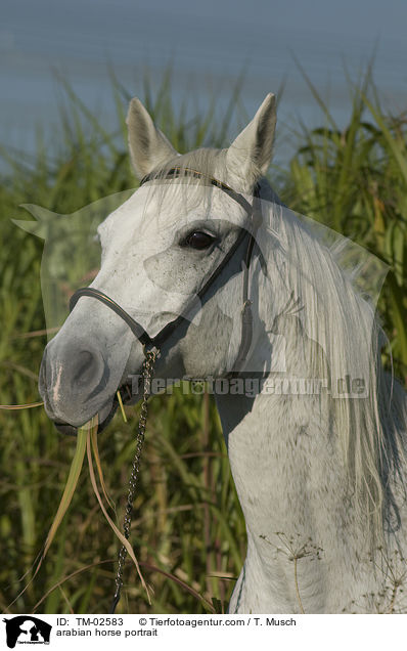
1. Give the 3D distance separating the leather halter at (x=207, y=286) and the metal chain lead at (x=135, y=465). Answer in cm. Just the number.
35
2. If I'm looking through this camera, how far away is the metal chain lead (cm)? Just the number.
161
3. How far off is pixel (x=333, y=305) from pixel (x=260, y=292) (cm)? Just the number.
14
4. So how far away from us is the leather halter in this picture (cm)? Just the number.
164
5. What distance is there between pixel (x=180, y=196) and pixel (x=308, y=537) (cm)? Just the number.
67
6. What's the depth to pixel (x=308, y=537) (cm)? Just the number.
165
